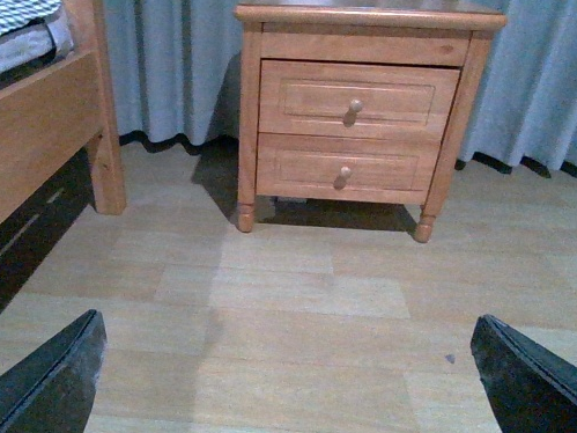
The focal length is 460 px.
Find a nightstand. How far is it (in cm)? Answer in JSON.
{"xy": [360, 81], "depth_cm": 86.1}
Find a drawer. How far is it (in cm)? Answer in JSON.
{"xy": [381, 102], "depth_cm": 87.7}
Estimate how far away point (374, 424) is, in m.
0.64
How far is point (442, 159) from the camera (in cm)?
91.4
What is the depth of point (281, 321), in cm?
82.6
